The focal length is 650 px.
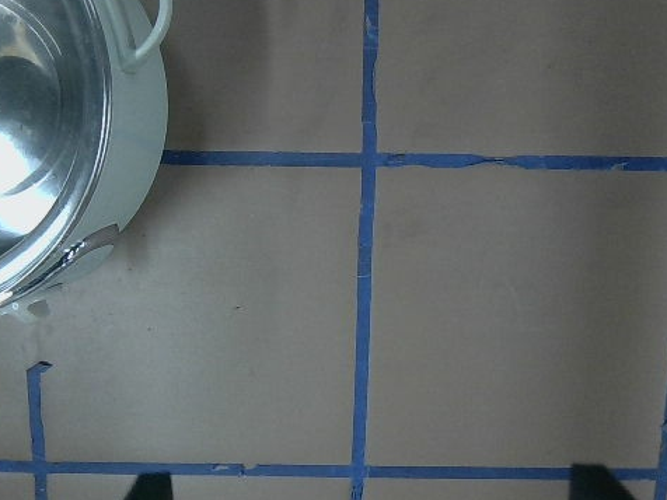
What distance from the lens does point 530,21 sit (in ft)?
1.470

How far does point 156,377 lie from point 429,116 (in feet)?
0.908

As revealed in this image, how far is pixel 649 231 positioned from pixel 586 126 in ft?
0.297

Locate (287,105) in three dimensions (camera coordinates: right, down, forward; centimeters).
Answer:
(-3.2, -10.1, 45.4)

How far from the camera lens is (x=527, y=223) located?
473 mm

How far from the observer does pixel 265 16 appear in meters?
0.442

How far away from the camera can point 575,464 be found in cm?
50.7

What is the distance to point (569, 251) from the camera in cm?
47.8

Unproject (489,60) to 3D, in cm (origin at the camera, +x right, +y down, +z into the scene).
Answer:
(10.8, -13.1, 45.2)

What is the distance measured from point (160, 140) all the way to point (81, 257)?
90 mm

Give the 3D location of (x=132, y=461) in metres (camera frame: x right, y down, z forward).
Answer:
(-0.155, 0.163, 0.499)

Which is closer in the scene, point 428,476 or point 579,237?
point 579,237

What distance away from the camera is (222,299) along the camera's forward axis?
1.566 ft

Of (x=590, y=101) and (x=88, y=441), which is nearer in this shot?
(x=590, y=101)

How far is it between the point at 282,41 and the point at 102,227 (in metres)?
0.179

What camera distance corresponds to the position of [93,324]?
1.569 ft

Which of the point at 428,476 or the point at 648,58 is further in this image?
the point at 428,476

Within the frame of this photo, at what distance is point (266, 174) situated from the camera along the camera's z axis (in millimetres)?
462

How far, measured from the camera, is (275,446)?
499 mm

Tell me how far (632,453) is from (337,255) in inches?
10.88

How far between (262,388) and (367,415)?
0.270ft
